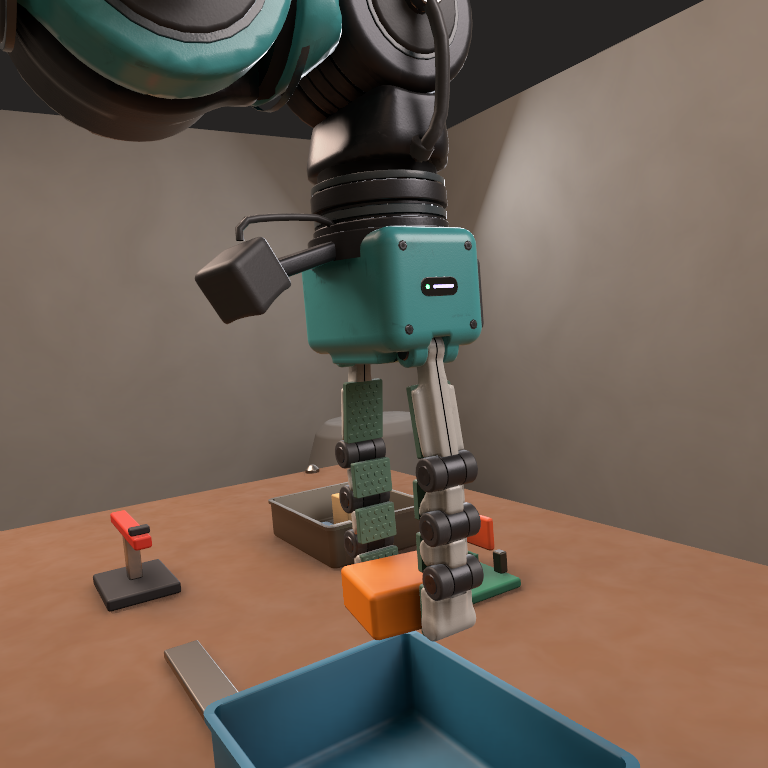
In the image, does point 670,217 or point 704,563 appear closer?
point 704,563

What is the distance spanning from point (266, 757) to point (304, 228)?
2.713m

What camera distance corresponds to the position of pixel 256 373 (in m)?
2.817

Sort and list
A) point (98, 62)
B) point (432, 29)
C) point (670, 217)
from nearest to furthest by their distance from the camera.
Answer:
point (98, 62), point (432, 29), point (670, 217)

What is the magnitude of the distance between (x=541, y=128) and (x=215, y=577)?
2.239 m

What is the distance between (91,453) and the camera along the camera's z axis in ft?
8.121

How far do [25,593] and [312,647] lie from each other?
1.283ft

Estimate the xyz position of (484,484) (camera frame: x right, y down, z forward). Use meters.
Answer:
(0.461, 0.461, 2.981)

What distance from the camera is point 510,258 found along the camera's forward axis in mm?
2680

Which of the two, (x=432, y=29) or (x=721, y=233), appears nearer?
(x=432, y=29)

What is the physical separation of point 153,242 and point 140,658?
2282 mm

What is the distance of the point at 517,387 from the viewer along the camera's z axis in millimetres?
2728

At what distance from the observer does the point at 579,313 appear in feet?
7.895

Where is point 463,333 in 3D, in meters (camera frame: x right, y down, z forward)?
(0.034, -0.022, 0.281)

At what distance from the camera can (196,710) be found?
0.471 m

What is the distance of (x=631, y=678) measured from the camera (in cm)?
46.8

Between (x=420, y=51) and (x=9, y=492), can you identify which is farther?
(x=9, y=492)

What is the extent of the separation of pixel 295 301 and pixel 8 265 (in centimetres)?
111.4

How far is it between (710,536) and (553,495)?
0.663 metres

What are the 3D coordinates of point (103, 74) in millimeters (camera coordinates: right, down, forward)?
(-97, -107, 224)

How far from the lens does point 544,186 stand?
2483mm

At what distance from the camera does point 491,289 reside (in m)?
2.798

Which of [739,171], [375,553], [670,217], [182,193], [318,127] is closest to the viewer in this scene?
[318,127]
